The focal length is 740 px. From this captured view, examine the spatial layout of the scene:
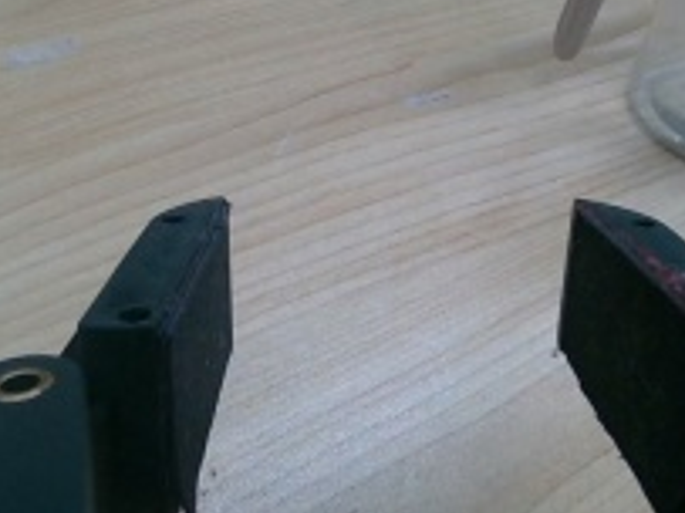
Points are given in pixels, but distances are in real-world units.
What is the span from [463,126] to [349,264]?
7.3cm

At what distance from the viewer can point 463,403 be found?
0.512 ft

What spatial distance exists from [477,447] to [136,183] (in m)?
0.109

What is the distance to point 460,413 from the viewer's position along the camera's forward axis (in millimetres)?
154

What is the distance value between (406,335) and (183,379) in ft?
0.319

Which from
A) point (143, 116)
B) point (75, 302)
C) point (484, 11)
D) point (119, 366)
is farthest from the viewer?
point (484, 11)

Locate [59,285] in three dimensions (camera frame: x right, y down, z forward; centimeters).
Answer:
(-6.5, 0.6, 16.6)

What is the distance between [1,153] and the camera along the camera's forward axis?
0.642ft

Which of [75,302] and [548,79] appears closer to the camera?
[75,302]

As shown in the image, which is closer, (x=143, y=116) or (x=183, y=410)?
(x=183, y=410)

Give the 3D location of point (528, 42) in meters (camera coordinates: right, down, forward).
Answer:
(0.069, -0.080, 0.271)

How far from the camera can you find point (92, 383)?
2.74 inches

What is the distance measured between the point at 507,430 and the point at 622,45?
18.4 centimetres

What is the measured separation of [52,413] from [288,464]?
0.085 m

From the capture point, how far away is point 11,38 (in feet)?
0.774

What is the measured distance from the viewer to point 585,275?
0.318 feet

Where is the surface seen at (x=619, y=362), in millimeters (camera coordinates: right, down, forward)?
(33, 13, 89)

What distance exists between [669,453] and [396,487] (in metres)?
0.071

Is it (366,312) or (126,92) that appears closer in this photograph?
(366,312)

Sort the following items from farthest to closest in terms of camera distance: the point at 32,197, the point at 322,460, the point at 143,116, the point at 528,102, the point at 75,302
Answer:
the point at 528,102, the point at 143,116, the point at 32,197, the point at 75,302, the point at 322,460

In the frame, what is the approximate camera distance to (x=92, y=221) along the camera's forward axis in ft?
0.596

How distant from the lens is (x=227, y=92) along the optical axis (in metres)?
0.227

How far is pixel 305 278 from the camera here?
17.6 centimetres
